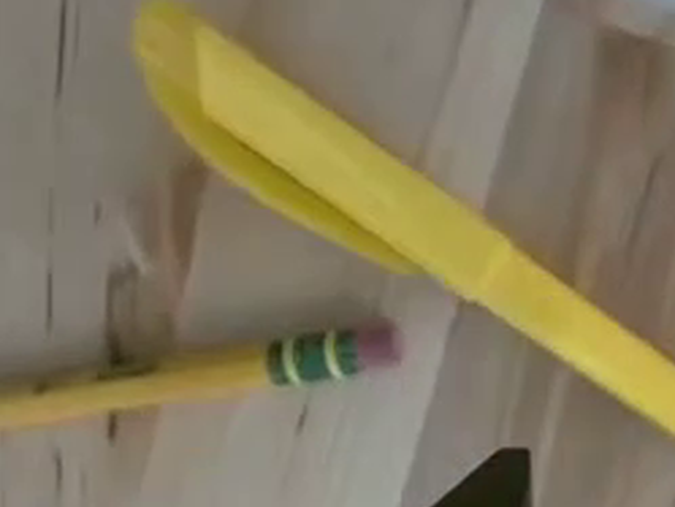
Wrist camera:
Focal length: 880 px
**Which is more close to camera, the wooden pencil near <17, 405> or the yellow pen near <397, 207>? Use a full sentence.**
When the wooden pencil near <17, 405> and the yellow pen near <397, 207> are compared by distance to the camera, the closer is the yellow pen.

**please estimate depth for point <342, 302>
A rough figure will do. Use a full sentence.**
The distance between the camera and point <342, 302> comes out to 15 centimeters.

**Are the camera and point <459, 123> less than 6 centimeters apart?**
no

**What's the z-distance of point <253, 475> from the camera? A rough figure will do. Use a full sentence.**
Point <253, 475> is at a depth of 16 centimeters.

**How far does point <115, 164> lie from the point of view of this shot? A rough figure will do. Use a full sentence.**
In camera coordinates, point <115, 164> has a depth of 16 centimeters.

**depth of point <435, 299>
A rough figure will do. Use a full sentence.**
Relative to the camera, point <435, 299> sits at a depth of 14 centimeters.

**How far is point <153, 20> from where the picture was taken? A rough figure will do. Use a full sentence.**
Along the camera's viewing axis, point <153, 20> is 14 centimeters out.

